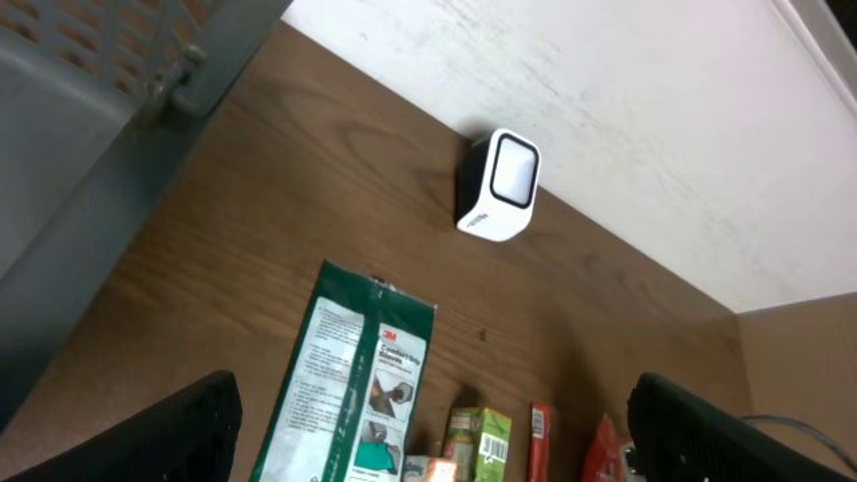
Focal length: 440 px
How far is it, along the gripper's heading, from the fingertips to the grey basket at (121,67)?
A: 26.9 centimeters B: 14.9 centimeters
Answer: A: 26.9 centimeters
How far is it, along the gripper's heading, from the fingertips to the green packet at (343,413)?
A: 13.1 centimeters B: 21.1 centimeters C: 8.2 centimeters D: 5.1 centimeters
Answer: B: 21.1 centimeters
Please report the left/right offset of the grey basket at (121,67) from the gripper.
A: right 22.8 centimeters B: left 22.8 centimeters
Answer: B: left 22.8 centimeters
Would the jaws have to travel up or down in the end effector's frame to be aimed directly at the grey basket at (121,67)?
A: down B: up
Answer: B: up
